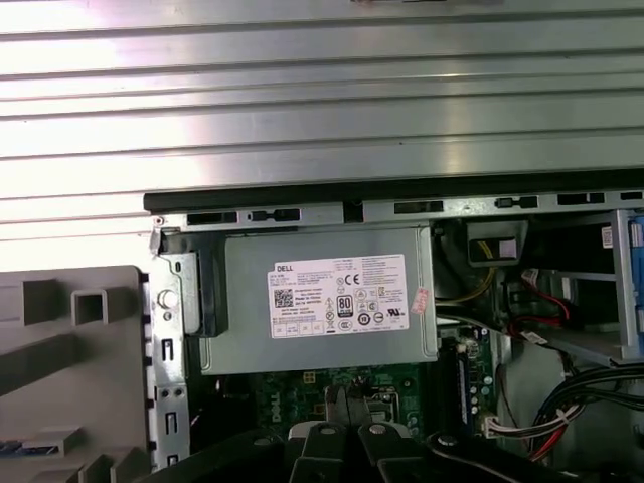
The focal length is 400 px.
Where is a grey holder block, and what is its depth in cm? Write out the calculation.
Pixel: (30, 302)
Edge pixels: (29, 281), (32, 323)
Size in pixels = √((32 - 29)² + (323 - 281)²) = 42 px
Actual size ≈ 3.6 cm
Depth = focal length · actual size / size in pixels = 400 · 3.6 / 42 = 34.3 cm
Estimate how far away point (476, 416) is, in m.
0.353
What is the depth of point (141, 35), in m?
0.385
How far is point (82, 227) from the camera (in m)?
0.378
